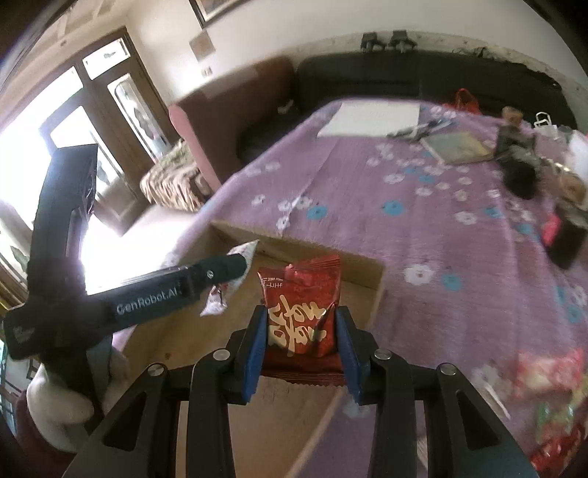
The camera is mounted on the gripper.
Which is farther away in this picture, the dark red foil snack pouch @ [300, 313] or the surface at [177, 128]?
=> The surface at [177, 128].
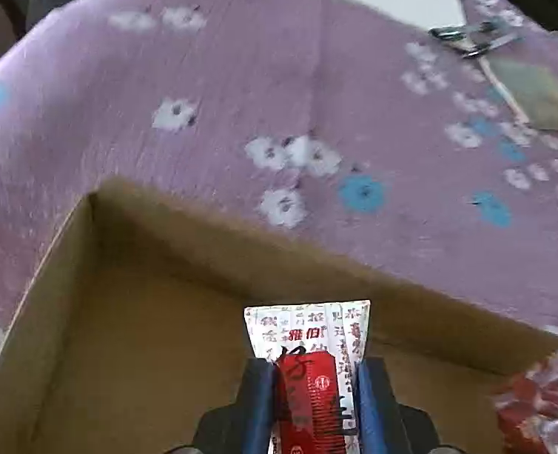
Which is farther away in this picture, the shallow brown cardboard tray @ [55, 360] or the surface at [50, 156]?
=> The surface at [50, 156].
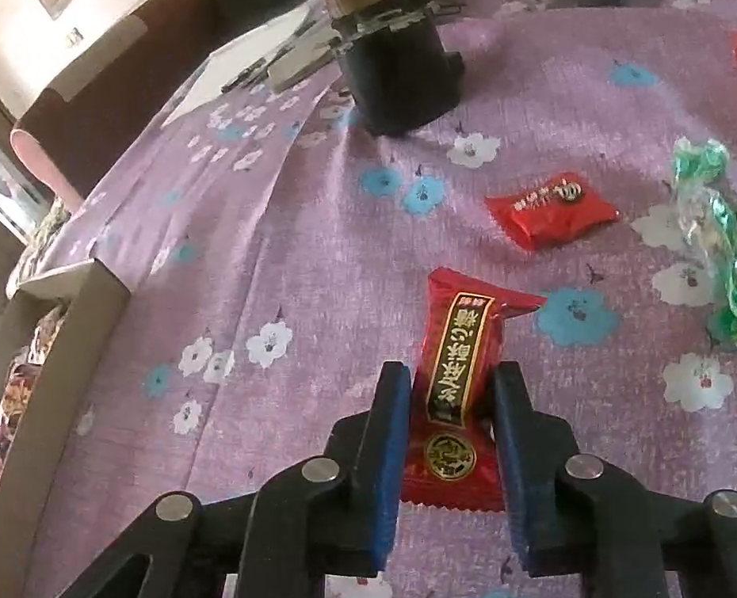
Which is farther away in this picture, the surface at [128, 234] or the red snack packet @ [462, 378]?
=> The surface at [128, 234].
